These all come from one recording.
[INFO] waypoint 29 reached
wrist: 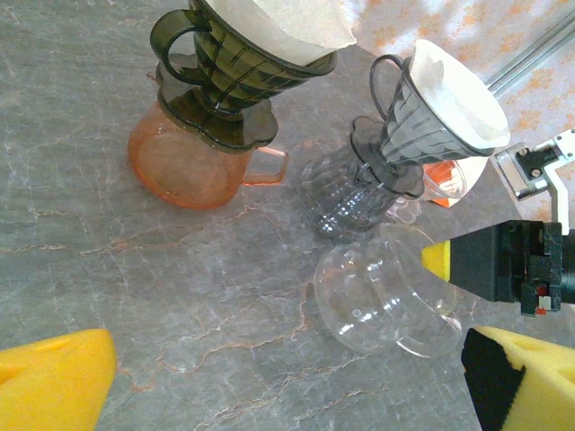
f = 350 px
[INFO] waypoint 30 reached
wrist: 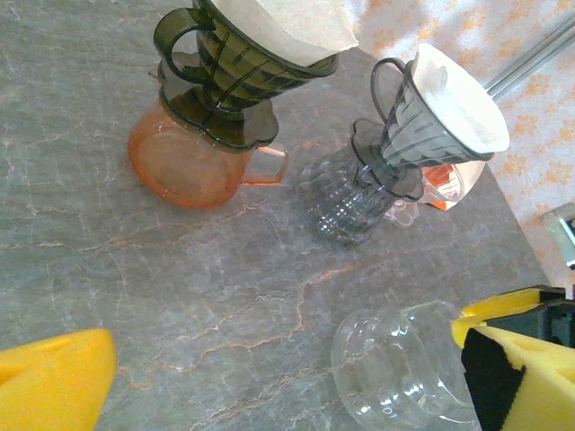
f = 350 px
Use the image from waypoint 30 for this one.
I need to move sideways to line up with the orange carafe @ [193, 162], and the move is 0.088 meters to the left.
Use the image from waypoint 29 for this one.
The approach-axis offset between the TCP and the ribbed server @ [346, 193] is 0.250 meters.
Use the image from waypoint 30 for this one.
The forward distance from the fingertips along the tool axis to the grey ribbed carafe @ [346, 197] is 0.249 meters.
